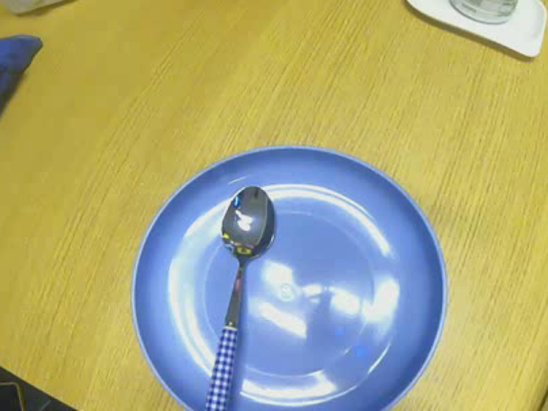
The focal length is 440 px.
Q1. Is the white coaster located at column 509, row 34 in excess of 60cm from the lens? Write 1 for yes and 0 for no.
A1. 0

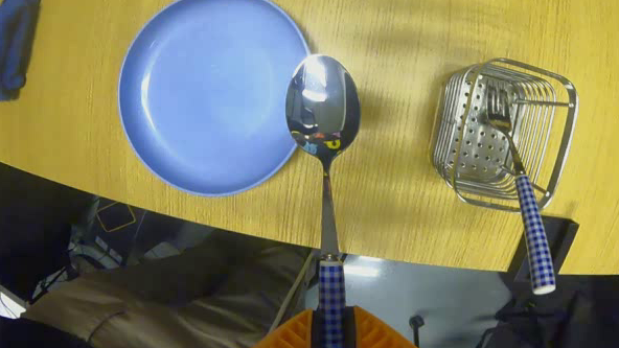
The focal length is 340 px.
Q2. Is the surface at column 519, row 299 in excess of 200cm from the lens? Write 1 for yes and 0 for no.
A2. 0

